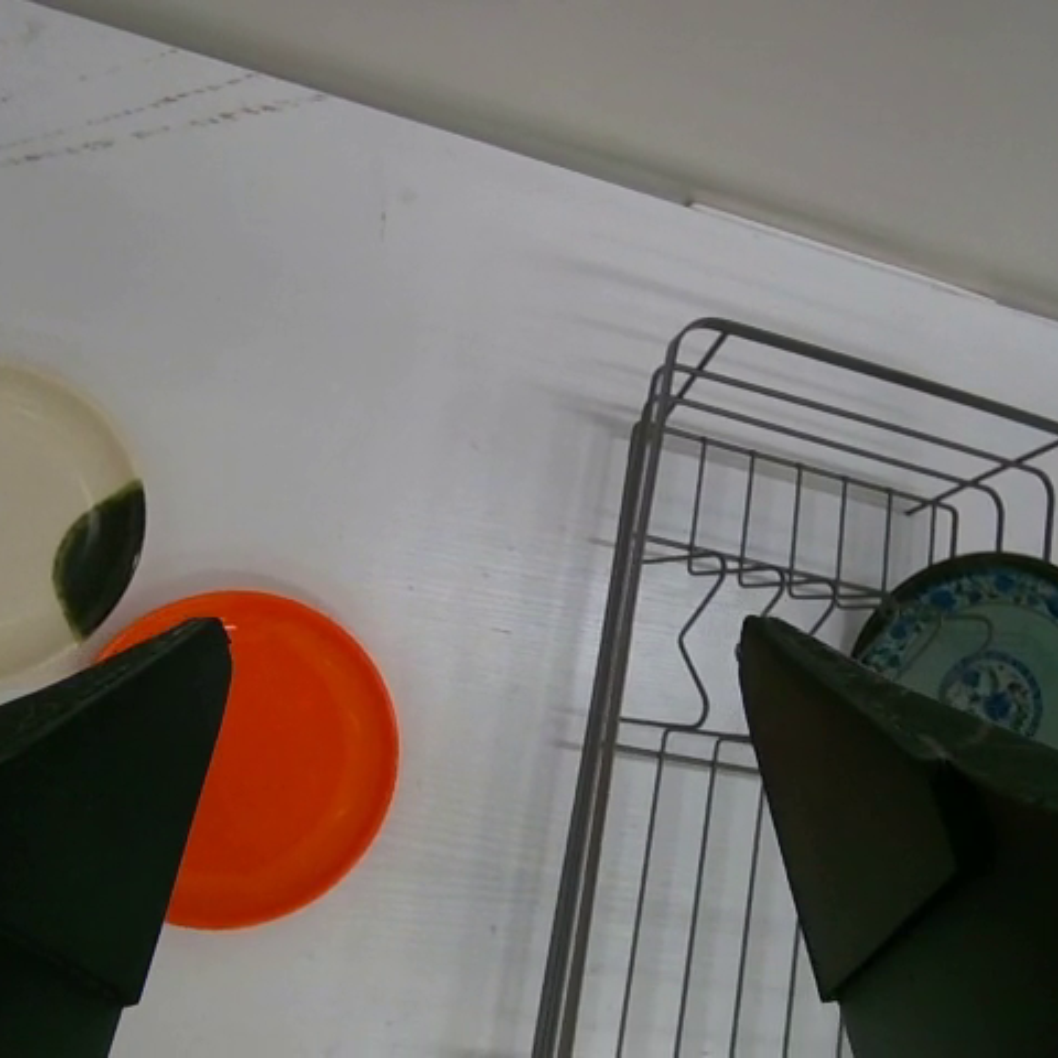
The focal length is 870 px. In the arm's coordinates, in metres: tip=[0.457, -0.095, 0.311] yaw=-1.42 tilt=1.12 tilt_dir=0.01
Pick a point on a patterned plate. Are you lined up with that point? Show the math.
Patterned plate: pixel (1001, 638)
Where the gripper would land, going straight down: (343, 693)
Error right in the picture: about 0.319 m
Error up in the picture: about 0.023 m
Picture right, in the arm's axes = (cos(yaw), sin(yaw)) = (cos(-1.42), sin(-1.42)) = (0.150, -0.989)
Picture up, in the arm's axes = (-sin(yaw), cos(yaw)) = (0.989, 0.150)
Move = error right * picture right + error up * picture up = 0.319 * (0.150, -0.989) + 0.023 * (0.989, 0.150) = (0.071, -0.312) m
Target = tip + move = (0.457, -0.095) + (0.071, -0.312) = (0.528, -0.407) m
Distance to move = sqrt(0.071^2 + (-0.312)^2) = 0.320 m
Lined up (within 0.02 m)? 0.320 >= 0.02, so no
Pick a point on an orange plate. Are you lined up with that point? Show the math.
Orange plate: pixel (300, 776)
Where the gripper would land, going straight down: (343, 693)
Error right in the picture: about -0.018 m
Error up in the picture: about -0.040 m
Picture right, in the arm's axes = (cos(yaw), sin(yaw)) = (cos(-1.42), sin(-1.42)) = (0.150, -0.989)
Picture up, in the arm's axes = (-sin(yaw), cos(yaw)) = (0.989, 0.150)
Move = error right * picture right + error up * picture up = -0.018 * (0.150, -0.989) + (-0.040) * (0.989, 0.150) = (-0.042, 0.012) m
Target = tip + move = (0.457, -0.095) + (-0.042, 0.012) = (0.415, -0.083) m
Distance to move = sqrt((-0.042)^2 + 0.012^2) = 0.044 m
Lined up (within 0.02 m)? 0.044 >= 0.02, so no
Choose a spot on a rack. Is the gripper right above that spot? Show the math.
Rack: pixel (801, 474)
Where the gripper would land, going straight down: (343, 693)
Error right in the picture: about 0.264 m
Error up in the picture: about 0.126 m
Picture right, in the arm's axes = (cos(yaw), sin(yaw)) = (cos(-1.42), sin(-1.42)) = (0.150, -0.989)
Picture up, in the arm's axes = (-sin(yaw), cos(yaw)) = (0.989, 0.150)
Move = error right * picture right + error up * picture up = 0.264 * (0.150, -0.989) + 0.126 * (0.989, 0.150) = (0.164, -0.242) m
Target = tip + move = (0.457, -0.095) + (0.164, -0.242) = (0.621, -0.337) m
Distance to move = sqrt(0.164^2 + (-0.242)^2) = 0.292 m
Lined up (within 0.02 m)? 0.292 >= 0.02, so no
